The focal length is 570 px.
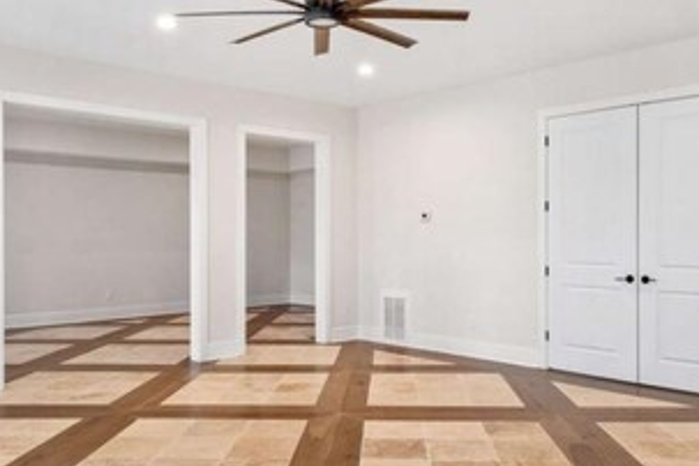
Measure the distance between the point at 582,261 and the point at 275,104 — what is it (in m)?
3.72

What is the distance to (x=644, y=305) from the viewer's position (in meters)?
4.80

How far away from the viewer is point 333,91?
6420mm

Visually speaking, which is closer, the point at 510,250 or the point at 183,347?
the point at 510,250

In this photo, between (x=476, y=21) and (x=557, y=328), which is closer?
(x=476, y=21)

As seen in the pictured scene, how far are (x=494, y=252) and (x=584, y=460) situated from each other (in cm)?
285

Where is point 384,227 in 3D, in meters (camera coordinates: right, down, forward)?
(0.46, -0.08, 7.00)

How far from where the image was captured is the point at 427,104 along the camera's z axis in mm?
6478

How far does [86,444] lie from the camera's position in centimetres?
368

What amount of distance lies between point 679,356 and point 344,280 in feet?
12.5

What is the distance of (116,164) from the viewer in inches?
354

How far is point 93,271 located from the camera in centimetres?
886

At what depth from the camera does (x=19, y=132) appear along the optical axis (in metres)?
7.84

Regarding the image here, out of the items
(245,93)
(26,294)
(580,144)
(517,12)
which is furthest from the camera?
(26,294)

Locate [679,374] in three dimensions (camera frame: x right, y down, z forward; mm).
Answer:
(2755, 1174, 4610)

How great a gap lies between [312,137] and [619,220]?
3.60 m

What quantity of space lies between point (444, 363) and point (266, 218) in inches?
225

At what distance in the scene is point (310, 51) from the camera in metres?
5.03

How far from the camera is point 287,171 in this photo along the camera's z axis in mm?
10499

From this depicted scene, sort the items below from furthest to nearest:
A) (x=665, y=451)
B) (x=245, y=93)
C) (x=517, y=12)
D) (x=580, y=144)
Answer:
(x=245, y=93) → (x=580, y=144) → (x=517, y=12) → (x=665, y=451)

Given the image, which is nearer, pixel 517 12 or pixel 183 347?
pixel 517 12

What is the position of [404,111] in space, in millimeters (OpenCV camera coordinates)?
(683, -1431, 6717)

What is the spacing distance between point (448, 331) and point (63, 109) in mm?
4395
